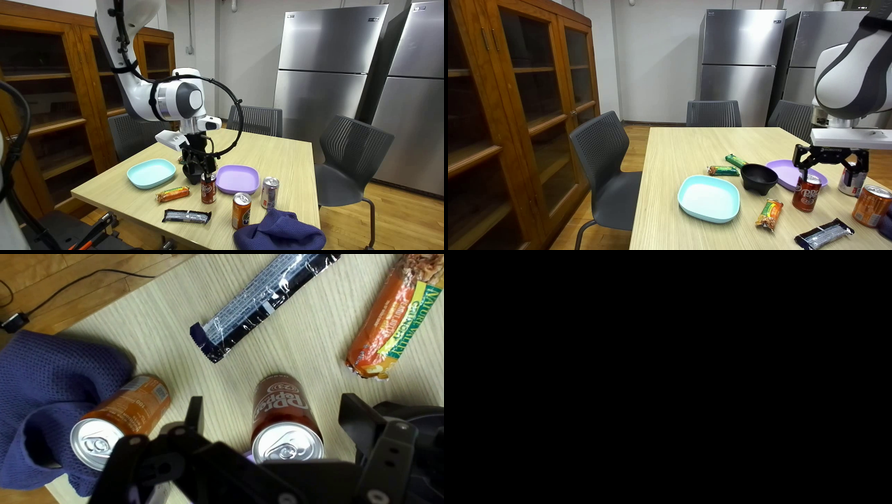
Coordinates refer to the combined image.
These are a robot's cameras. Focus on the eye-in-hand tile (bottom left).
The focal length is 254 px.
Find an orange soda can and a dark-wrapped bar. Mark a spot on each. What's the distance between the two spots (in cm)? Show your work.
Orange soda can: pixel (135, 407), depth ≈ 23.8 cm
Dark-wrapped bar: pixel (256, 306), depth ≈ 24.1 cm
Gap across the image ≈ 14.8 cm
Depth gap = 24.1 - 23.8 = 0.3 cm
Distance = √(gap across the image² + depth gap²) = √(14.8² + 0.3²) = 14.8 cm
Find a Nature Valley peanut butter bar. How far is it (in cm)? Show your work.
Pixel: (388, 323)
Opposite edges: (375, 299), (419, 325)
Size in the image = √((419 - 375)² + (325 - 299)²) = 51 px
Real size ≈ 4.3 cm
Distance = focal length × real size / size in the image = 254 × 4.3 / 51 = 21.4 cm
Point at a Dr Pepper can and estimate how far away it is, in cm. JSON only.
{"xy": [284, 410], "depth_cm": 19.4}
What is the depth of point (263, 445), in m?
0.188
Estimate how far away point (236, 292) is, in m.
0.258
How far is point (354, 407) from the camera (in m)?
0.143
